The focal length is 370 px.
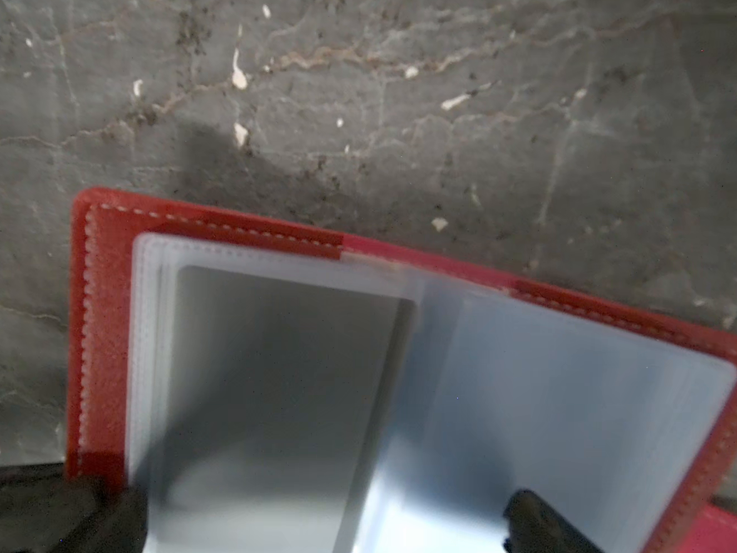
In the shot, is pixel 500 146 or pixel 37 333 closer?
pixel 500 146

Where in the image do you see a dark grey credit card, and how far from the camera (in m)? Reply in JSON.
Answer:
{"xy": [281, 410], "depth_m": 0.086}

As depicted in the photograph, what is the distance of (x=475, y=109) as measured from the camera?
0.09 meters

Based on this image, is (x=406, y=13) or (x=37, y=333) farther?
(x=37, y=333)

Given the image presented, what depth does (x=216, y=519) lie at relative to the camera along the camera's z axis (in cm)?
9.0

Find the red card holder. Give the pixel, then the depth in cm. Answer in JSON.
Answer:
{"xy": [101, 329], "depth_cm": 7.6}

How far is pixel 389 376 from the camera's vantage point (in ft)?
0.30

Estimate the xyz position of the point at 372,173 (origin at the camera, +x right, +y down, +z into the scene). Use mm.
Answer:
(0, -24, 95)

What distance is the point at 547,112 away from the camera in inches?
3.53

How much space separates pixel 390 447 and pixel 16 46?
0.14 metres

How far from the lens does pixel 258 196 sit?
9.8cm

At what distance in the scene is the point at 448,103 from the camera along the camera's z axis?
0.297 ft

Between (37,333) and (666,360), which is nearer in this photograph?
(666,360)

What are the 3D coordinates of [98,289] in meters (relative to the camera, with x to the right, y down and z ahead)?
(-0.058, 0.003, 0.074)

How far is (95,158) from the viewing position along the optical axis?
99 mm

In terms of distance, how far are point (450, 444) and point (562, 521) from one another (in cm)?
2.6

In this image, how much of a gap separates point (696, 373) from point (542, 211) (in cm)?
4.6

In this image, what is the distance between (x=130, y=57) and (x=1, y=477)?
0.10 meters

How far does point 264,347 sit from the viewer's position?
82mm
